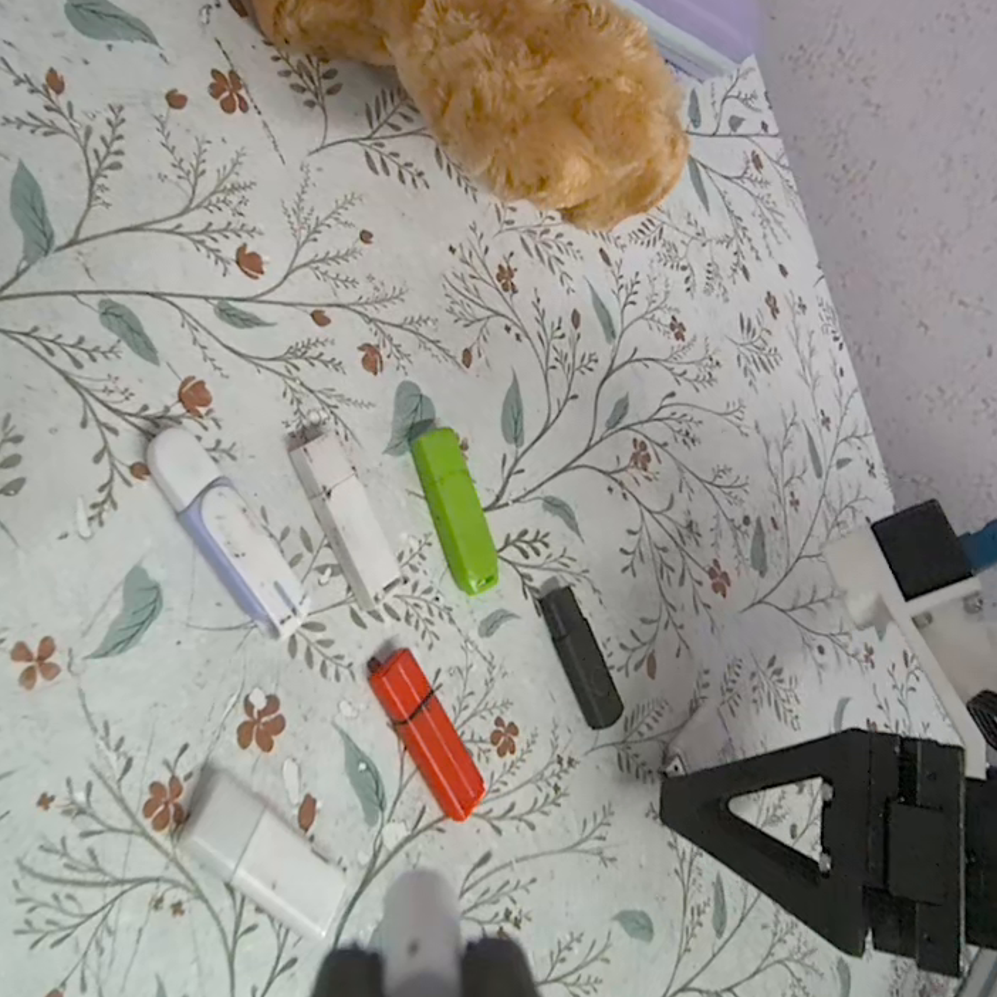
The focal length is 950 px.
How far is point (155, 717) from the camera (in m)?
0.27
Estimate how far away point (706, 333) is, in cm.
55.2
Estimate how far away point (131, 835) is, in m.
0.26
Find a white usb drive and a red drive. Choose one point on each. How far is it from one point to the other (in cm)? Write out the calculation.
White usb drive: pixel (317, 450), depth ≈ 32.5 cm
Red drive: pixel (402, 688), depth ≈ 32.3 cm
Offset across the image ≈ 8.1 cm
Depth offset = 32.5 − 32.3 = 0.2 cm
Straight-line distance = √(offset across the image² + depth offset²) = √(8.1² + 0.2²) = 8.1 cm
